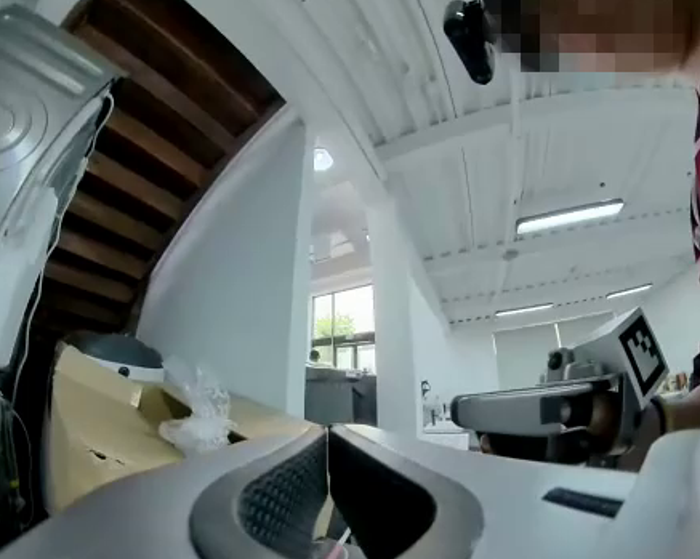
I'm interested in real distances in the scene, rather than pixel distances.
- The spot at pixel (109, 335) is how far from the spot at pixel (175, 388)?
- 0.536 m
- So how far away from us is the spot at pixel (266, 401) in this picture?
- 0.731 m
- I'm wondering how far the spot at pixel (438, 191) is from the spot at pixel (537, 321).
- 5.056 m
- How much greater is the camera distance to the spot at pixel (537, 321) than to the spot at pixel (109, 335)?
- 4.438 m
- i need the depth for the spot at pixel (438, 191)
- 2.278 m
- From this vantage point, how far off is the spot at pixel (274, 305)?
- 0.890 m
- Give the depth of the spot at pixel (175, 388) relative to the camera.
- 0.605 m
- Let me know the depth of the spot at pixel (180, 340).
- 1.153 m
